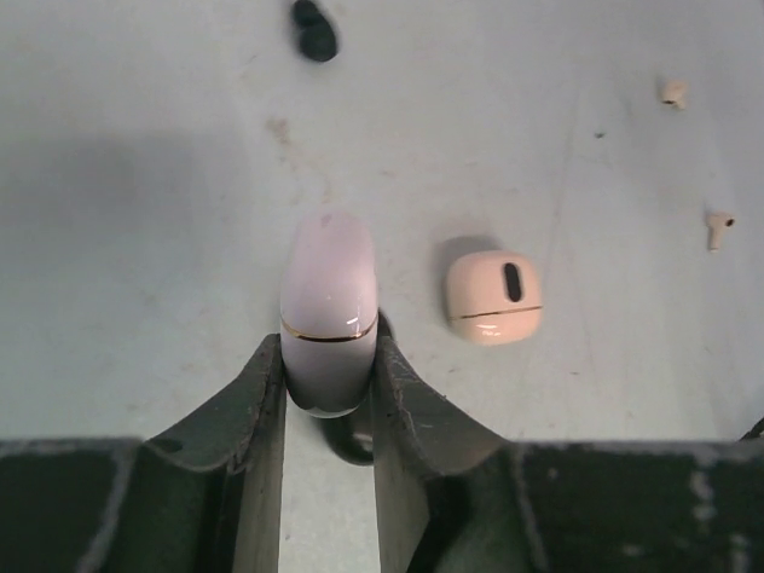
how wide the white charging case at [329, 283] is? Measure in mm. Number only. 22
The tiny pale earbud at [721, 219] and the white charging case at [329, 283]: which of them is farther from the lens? tiny pale earbud
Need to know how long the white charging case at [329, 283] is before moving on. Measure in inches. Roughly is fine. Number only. 2
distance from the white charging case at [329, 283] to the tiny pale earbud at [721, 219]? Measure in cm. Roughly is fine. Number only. 42
